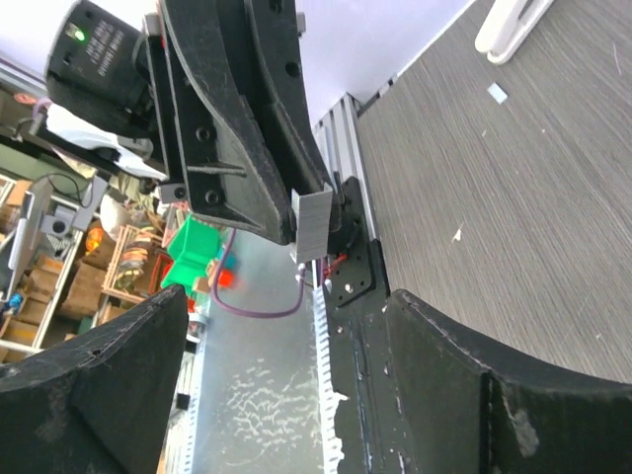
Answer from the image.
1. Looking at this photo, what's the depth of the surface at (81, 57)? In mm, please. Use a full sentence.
The estimated depth of the surface at (81, 57) from the camera is 240 millimetres.
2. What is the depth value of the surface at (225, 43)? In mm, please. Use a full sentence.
The estimated depth of the surface at (225, 43) from the camera is 190 millimetres.
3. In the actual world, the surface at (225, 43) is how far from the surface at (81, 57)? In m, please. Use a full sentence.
From the surface at (225, 43) to the surface at (81, 57) it is 0.109 metres.
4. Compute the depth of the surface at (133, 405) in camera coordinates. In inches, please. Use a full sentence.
In camera coordinates, the surface at (133, 405) has a depth of 3.7 inches.
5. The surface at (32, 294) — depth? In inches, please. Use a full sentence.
Looking through the camera, the surface at (32, 294) is about 136.3 inches away.
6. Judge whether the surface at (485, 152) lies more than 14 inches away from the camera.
yes
